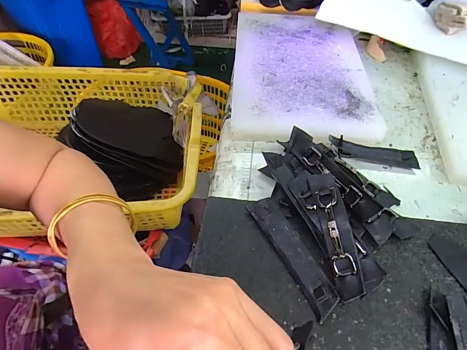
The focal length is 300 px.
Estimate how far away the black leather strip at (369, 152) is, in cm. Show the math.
Edges: (332, 144), (418, 163)
True size ≈ 11.0 cm
Size in pixels = √((418 - 332)² + (163 - 144)²) = 88 px
Distance = focal length · true size / size in pixels = 300 · 11.0 / 88 = 37.5 cm
